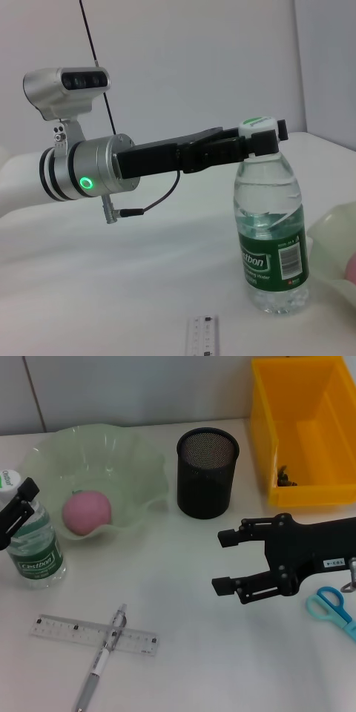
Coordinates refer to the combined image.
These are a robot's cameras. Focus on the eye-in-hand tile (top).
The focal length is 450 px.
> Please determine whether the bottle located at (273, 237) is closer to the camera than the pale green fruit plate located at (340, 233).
yes
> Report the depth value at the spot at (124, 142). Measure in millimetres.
430 mm
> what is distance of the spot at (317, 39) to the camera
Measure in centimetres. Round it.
75 cm
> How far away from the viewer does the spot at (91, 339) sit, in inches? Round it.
17 in
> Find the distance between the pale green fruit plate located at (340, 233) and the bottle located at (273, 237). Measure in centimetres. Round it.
10 cm
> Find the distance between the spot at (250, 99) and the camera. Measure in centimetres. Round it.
84 cm
